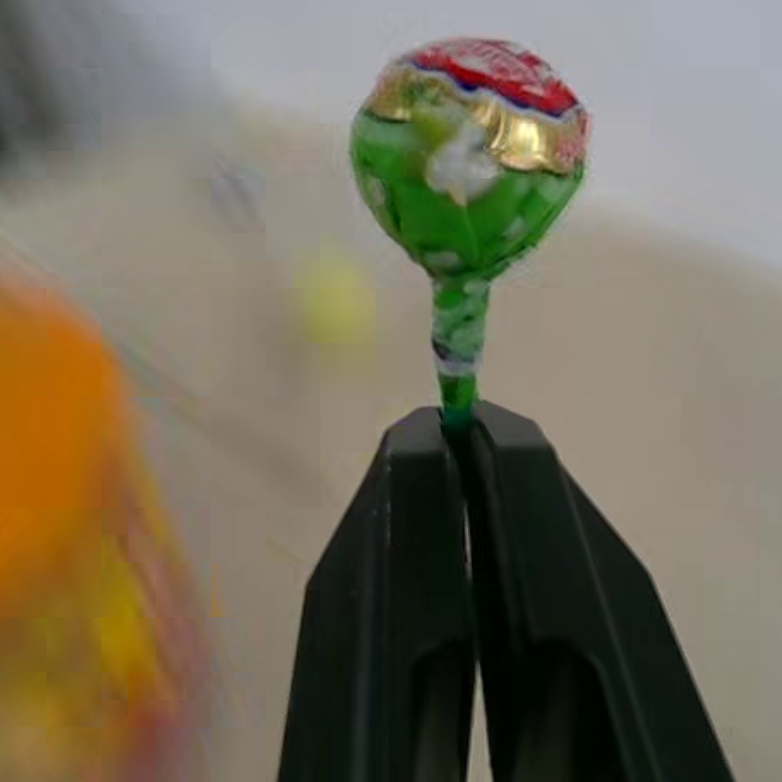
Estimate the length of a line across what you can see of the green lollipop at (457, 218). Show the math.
Actual size ≈ 2.4 cm
Endpoints: (352, 167), (526, 253)
Size in the image = √((526 - 352)² + (253 - 167)²) = 194 px
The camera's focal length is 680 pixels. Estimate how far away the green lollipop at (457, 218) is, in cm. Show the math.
Distance from the camera = focal length · actual size / size in the image = 680 · 2.4 / 194 = 8.4 cm
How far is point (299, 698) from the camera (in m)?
0.06
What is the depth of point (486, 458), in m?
0.08
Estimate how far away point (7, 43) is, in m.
0.88
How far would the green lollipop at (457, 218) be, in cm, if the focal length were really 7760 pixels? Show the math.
Distance from the camera = focal length · actual size / size in the image = 7760 · 2.4 / 194 = 96.0 cm
